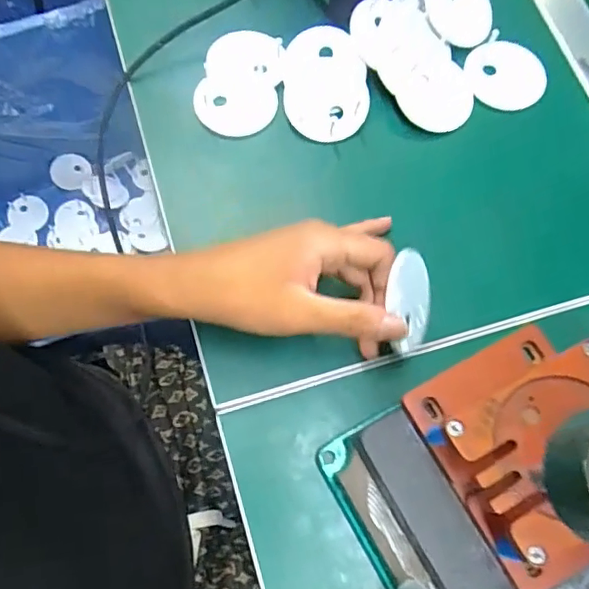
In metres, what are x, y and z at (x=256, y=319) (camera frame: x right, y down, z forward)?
(-0.022, 0.015, 0.309)

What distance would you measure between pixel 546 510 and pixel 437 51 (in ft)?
1.098

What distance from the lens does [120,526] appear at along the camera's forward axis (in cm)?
36.1

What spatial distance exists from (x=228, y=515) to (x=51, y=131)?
0.576 m

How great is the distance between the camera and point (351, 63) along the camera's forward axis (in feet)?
1.349

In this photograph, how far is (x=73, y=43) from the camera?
69.4 centimetres

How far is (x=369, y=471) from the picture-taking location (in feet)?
1.007

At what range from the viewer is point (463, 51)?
43.1 centimetres

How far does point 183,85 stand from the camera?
44.5 cm

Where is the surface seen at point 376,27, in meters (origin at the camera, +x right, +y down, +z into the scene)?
(0.061, -0.200, 0.419)

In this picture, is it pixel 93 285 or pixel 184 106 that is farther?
pixel 184 106

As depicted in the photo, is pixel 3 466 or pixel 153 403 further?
pixel 153 403

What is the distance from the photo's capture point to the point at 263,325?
0.311 meters

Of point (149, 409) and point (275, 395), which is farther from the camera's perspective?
point (149, 409)

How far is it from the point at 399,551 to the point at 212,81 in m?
0.355

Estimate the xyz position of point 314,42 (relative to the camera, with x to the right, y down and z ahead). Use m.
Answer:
(0.014, -0.187, 0.413)

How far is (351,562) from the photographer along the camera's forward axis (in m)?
0.315

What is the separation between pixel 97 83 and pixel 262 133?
43.0 centimetres

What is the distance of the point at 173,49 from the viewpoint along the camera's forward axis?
43.9cm

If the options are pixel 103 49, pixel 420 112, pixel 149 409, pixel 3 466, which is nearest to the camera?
pixel 3 466

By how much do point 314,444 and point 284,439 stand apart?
1.9cm

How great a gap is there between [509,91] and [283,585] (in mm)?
390

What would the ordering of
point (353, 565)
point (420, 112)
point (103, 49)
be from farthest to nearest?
point (103, 49) > point (420, 112) > point (353, 565)
